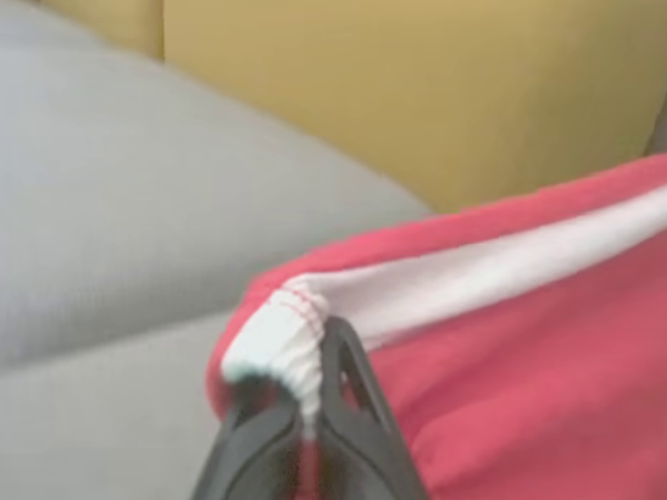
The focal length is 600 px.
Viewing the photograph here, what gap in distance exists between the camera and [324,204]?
715mm

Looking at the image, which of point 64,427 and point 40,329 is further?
point 40,329

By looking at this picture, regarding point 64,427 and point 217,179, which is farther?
point 217,179

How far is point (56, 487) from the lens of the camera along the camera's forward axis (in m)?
0.269

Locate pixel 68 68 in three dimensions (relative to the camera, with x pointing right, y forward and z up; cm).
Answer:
(-49.8, 111.8, 34.1)

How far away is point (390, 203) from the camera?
2.561ft

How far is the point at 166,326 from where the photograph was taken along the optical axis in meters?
0.547

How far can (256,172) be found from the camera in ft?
2.469

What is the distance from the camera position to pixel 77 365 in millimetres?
365

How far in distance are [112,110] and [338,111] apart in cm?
35.8

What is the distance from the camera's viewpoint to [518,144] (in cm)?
77.1

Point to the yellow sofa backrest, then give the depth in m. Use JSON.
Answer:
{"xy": [426, 43], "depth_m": 0.847}

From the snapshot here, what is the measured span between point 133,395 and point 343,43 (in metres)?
0.775

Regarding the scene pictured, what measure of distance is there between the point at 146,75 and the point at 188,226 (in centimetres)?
69.5

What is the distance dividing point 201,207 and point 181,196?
3.0 cm

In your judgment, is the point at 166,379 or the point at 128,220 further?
the point at 128,220

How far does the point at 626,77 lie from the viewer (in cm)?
79.5

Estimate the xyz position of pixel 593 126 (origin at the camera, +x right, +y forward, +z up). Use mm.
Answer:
(335, 795, 159)
